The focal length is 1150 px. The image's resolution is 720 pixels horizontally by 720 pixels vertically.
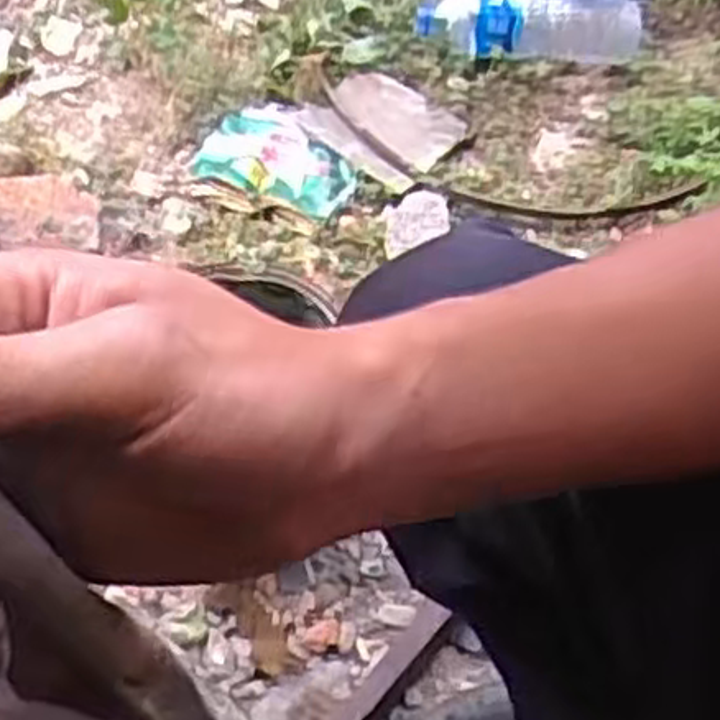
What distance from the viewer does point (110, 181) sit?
106.5 cm

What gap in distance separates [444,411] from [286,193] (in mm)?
772

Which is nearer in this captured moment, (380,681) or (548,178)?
(380,681)

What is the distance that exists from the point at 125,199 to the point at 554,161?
1.311ft

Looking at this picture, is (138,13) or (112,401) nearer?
(112,401)

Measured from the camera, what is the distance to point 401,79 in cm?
110.7

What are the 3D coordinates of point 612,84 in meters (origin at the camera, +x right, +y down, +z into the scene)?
(0.247, -0.270, 1.118)

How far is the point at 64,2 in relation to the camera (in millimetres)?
1236

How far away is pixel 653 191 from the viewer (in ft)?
3.33

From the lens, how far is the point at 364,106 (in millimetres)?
1086

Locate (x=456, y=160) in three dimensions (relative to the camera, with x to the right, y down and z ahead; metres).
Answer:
(0.089, -0.185, 1.059)

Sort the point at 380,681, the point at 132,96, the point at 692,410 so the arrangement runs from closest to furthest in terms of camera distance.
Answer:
the point at 692,410 → the point at 380,681 → the point at 132,96

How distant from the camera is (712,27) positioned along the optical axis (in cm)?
117.8

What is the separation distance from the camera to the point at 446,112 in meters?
1.08

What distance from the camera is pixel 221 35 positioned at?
118.5 cm

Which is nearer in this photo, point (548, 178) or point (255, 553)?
point (255, 553)

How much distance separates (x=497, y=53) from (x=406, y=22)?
101 millimetres

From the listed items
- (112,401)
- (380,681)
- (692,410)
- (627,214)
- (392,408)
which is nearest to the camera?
(112,401)

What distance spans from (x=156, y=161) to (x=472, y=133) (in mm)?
298

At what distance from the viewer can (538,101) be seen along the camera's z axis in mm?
1106

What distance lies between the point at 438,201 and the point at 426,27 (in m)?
0.21

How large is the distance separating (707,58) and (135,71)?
57.5cm

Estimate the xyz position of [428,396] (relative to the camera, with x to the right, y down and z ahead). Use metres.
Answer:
(0.017, 0.009, 0.278)
